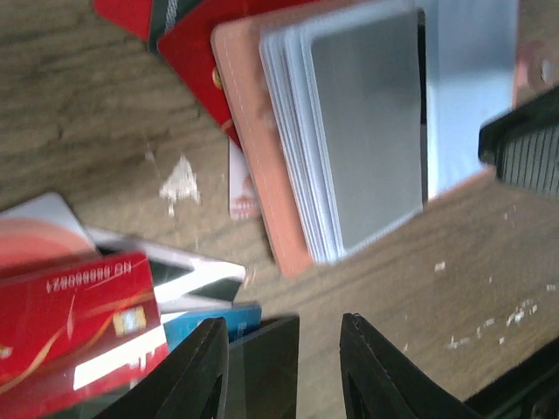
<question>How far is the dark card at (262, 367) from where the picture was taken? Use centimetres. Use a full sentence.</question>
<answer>The camera is separated from the dark card at (262, 367) by 17.3 centimetres.</answer>
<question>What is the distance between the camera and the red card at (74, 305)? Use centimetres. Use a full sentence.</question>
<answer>The red card at (74, 305) is at a depth of 11.9 centimetres.</answer>
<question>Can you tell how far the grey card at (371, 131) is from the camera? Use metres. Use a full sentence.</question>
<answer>The depth of the grey card at (371, 131) is 0.134 metres.</answer>
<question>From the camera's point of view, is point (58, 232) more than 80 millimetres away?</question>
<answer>Yes.</answer>
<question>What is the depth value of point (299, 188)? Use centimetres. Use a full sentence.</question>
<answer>In camera coordinates, point (299, 188) has a depth of 13.6 centimetres.</answer>
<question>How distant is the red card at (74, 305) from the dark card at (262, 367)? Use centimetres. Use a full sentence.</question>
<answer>The distance from the dark card at (262, 367) to the red card at (74, 305) is 9.5 centimetres.</answer>
